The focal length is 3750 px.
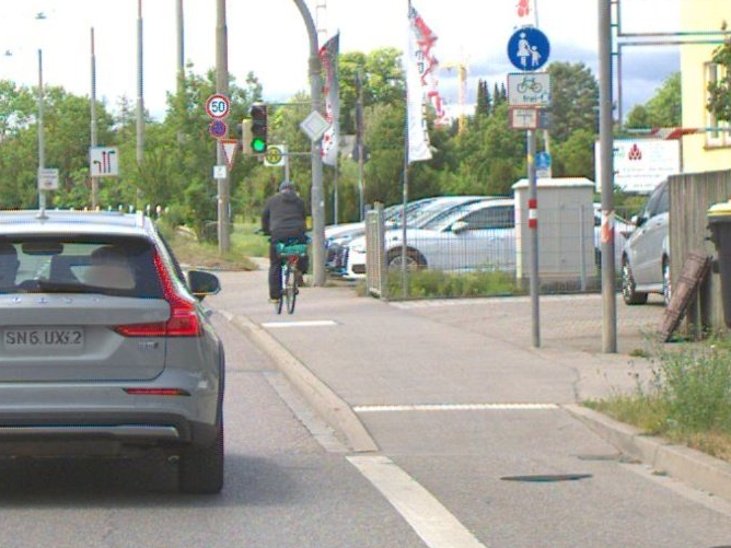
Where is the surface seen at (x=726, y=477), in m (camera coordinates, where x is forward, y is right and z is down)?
(20.12, 1.91, 1.08)

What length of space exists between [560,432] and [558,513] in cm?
607

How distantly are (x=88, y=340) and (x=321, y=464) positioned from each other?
386 cm

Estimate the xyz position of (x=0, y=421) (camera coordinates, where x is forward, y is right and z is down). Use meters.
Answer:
(17.83, -1.74, 0.70)

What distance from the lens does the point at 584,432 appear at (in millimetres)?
24210

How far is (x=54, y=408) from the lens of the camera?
1782 centimetres

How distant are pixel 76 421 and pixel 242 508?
3.88ft

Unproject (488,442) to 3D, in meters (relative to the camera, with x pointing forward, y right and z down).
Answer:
(23.65, 0.77, 1.05)

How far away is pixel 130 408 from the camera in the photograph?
17.9 metres

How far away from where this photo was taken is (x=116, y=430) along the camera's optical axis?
18006 mm

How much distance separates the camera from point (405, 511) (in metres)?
18.2

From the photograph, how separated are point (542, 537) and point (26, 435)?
8.49ft

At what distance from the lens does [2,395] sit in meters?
17.8

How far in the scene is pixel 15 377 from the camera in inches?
705

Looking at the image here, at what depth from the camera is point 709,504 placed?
1876cm

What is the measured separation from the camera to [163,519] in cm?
1786
